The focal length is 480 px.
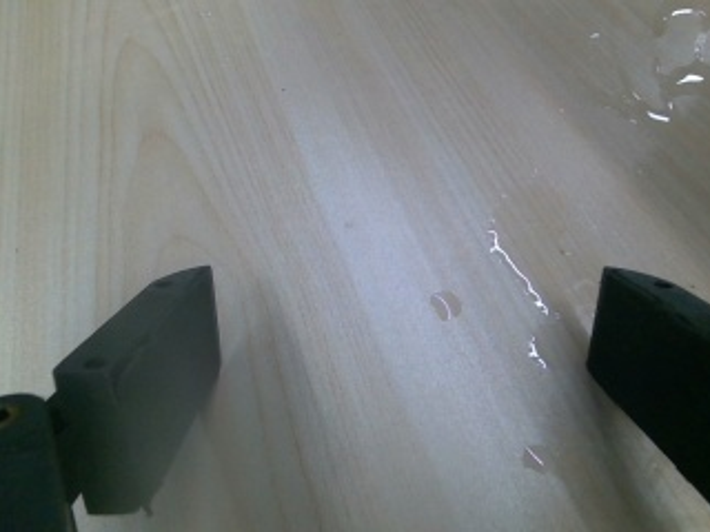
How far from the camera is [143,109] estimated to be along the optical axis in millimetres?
141

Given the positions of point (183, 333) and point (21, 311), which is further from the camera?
point (21, 311)

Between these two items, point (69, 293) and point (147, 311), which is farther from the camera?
point (69, 293)

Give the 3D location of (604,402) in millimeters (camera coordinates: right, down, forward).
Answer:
(51, 28, 98)

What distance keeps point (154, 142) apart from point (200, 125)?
0.045 feet

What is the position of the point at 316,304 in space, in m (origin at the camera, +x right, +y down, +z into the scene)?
(-0.009, 0.009, 0.110)

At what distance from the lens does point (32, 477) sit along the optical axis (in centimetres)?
4.9

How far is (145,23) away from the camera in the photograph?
0.160 metres

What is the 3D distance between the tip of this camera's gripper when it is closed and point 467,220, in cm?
2.6

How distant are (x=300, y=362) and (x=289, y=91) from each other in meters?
0.083

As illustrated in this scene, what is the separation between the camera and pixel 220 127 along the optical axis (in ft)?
0.448

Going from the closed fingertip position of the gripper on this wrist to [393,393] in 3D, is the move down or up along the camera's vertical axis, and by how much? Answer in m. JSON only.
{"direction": "down", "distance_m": 0.020}

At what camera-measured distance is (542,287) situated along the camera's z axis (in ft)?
0.365

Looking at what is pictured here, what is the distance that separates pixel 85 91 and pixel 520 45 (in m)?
0.135

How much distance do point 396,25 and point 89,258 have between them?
0.117m

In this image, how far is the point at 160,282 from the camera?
8.2 cm

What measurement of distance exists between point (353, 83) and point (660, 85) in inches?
3.62

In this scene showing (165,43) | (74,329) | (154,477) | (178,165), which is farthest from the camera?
(165,43)

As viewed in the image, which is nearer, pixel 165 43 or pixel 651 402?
pixel 651 402

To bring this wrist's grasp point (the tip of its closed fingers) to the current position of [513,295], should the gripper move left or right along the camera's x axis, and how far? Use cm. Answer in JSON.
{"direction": "right", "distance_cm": 2.6}

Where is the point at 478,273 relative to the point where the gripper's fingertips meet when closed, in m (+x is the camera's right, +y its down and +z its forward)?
(0.019, -0.005, 0.001)

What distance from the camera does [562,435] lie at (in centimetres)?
9.5

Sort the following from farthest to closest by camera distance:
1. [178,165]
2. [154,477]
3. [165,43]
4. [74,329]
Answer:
[165,43]
[178,165]
[74,329]
[154,477]

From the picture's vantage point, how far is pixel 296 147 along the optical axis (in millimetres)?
133

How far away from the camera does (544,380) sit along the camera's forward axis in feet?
0.330

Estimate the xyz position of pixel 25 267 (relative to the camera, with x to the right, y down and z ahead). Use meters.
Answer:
(-0.079, 0.000, 0.116)

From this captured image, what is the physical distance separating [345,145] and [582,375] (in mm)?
82
